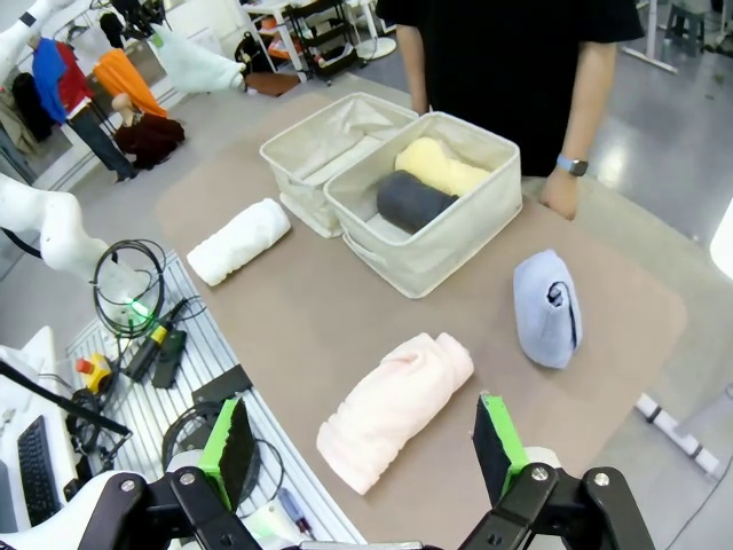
Q1. How far into the scene is the keyboard at (33, 469), counting from the camera? A rough figure will do. Spell it out.
A1. seventy-two centimetres

Q2. Compare the depth of pixel (362, 411) and the ribbed metal plate at (138, 395). Which is farther?
A2. the ribbed metal plate at (138, 395)

Q3. How far from the camera would you say pixel (289, 50) is? A rough figure will do. Spell it out.
A3. two hundred ninety-six centimetres

Q4. How far back from the lens is pixel (647, 193)? A rough figure will do. Spell it out.
A4. one hundred seventy-two centimetres

Q5. Depth to pixel (298, 254), please. A rough figure will do. Spell it out.
A5. eighty centimetres

